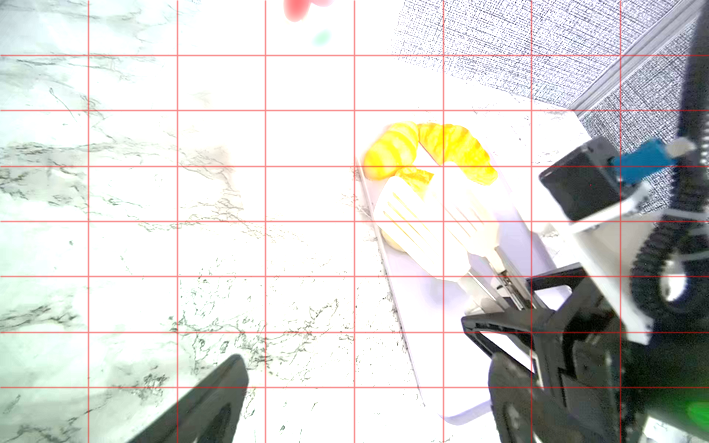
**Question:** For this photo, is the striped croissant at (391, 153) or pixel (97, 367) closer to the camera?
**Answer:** Pixel (97, 367)

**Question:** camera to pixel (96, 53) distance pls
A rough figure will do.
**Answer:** About 12 in

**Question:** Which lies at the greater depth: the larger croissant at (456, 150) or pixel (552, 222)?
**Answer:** The larger croissant at (456, 150)

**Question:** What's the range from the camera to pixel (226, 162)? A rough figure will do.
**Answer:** About 12 in

